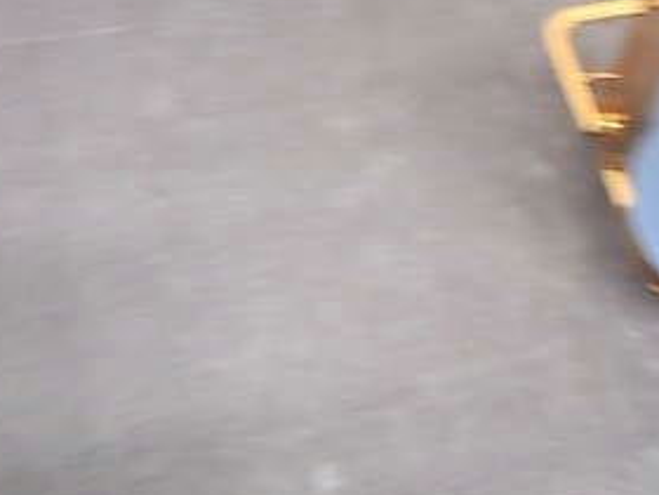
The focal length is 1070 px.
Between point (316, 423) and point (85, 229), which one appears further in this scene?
point (85, 229)

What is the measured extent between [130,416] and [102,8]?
0.168 metres

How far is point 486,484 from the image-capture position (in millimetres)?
349

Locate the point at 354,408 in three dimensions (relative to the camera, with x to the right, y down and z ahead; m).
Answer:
(0.008, 0.055, 0.362)

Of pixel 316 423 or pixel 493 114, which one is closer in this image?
pixel 316 423

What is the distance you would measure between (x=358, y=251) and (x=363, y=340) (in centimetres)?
3.5

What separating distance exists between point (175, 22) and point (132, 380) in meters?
0.149

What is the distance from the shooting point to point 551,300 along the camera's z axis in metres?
0.382

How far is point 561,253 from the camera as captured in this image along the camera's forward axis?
0.391 m

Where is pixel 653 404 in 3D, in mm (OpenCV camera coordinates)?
(113, 55, 363)

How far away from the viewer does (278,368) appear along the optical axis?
1.211ft

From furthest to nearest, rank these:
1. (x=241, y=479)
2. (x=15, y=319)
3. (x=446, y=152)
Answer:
1. (x=446, y=152)
2. (x=15, y=319)
3. (x=241, y=479)

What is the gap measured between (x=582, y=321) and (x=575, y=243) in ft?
0.105

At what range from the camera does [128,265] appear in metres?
0.388

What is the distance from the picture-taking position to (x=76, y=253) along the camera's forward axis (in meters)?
0.390

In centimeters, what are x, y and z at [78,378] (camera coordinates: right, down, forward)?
(-8.2, 4.4, 36.8)

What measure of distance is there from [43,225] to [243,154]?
0.074 meters

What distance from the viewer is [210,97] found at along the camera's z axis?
42.1 centimetres

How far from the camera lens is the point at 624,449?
1.164 feet

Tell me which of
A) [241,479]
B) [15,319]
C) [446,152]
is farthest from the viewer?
[446,152]

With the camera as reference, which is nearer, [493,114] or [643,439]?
[643,439]

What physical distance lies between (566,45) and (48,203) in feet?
0.683

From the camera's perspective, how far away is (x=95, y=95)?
0.421 m
